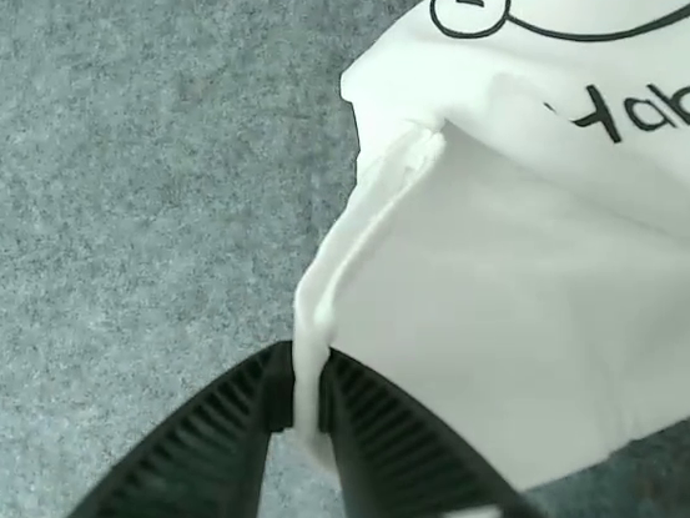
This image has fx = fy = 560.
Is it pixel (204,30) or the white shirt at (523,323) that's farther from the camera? pixel (204,30)
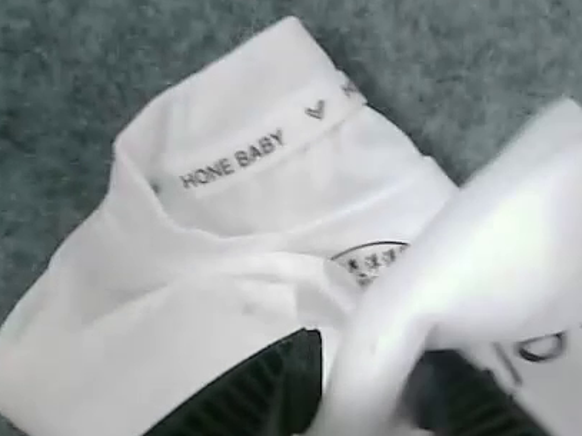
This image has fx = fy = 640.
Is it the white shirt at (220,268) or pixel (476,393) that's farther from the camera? white shirt at (220,268)
